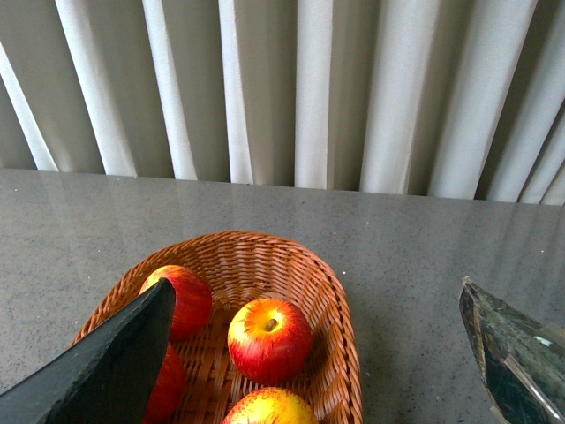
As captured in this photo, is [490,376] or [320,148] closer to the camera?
[490,376]

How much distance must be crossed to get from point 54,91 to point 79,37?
0.151 metres

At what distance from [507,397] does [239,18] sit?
1.889 feet

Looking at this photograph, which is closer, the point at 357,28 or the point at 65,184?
the point at 357,28

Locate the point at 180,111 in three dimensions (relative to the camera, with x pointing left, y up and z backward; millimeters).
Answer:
(184, 191, -637)

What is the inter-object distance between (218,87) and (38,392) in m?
0.653

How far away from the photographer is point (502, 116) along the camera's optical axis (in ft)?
1.927

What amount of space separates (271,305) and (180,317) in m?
0.084

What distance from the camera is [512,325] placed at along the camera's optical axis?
0.077m

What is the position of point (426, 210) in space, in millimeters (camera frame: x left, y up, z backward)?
(-257, 12, -624)

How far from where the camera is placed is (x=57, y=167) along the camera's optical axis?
754 millimetres

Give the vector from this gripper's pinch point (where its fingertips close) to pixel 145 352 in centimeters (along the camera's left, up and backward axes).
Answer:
(4.1, -1.0, 1.9)

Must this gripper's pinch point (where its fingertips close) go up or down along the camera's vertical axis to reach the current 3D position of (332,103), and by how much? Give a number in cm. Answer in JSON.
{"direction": "up", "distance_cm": 21.3}

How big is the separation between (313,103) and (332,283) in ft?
1.159

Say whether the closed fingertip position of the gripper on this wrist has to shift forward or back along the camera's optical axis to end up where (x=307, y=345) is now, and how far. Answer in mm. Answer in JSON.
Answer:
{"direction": "forward", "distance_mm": 197}

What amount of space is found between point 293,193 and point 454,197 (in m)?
0.306

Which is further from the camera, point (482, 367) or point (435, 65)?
point (435, 65)

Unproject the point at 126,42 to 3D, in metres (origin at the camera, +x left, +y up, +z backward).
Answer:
(0.277, 0.311, -0.622)

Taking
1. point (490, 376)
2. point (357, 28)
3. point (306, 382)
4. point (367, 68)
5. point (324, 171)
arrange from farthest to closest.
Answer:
point (324, 171) → point (367, 68) → point (357, 28) → point (306, 382) → point (490, 376)

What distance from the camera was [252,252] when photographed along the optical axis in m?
0.429

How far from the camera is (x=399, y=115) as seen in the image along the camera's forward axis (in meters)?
0.585

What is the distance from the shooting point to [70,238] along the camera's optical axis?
1.840 feet

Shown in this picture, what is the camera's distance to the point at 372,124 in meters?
0.624

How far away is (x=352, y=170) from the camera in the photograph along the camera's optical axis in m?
0.699

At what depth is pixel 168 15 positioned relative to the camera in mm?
545

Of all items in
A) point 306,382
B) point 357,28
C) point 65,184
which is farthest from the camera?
point 65,184

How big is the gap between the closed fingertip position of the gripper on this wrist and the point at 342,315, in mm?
230
